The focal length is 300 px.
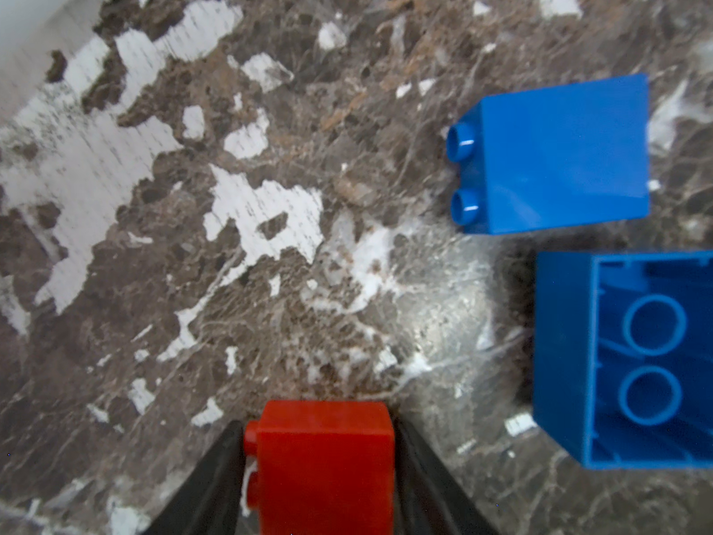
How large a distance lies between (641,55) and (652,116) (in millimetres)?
16

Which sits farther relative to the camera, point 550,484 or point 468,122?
point 550,484

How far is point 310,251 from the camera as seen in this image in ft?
0.303

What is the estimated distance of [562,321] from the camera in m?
0.085

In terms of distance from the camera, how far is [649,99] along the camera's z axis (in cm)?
9.7

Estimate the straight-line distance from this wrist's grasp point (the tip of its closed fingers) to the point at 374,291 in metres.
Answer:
0.047

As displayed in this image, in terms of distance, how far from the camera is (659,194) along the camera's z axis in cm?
10.0

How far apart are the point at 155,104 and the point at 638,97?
0.417 ft

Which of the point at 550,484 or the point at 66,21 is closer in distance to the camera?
the point at 66,21

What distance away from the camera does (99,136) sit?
0.084 m

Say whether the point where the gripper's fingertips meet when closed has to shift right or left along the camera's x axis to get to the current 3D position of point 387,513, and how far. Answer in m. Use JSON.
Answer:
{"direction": "right", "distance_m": 0.022}

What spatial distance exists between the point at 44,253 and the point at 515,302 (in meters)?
0.151

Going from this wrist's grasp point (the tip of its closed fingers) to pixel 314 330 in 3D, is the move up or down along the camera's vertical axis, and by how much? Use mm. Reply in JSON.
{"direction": "up", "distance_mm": 32}

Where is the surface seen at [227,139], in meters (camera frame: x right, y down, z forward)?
(-0.040, -0.036, 0.087)

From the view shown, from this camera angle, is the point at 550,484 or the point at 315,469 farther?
the point at 550,484

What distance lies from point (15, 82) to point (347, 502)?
15.5cm

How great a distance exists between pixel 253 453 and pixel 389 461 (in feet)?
0.128

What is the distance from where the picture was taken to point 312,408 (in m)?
0.092

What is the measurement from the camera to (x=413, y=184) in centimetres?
9.3

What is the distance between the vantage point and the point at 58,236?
0.085 meters

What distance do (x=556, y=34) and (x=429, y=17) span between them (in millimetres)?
36

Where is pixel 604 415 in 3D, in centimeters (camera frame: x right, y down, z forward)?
(6.5, 3.7, 8.9)

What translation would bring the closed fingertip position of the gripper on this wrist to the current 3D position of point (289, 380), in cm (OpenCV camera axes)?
(-0.9, -1.6, 0.3)

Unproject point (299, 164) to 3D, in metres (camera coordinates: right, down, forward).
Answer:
(-0.018, -0.029, 0.090)

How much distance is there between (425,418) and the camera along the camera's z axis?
10.1 cm
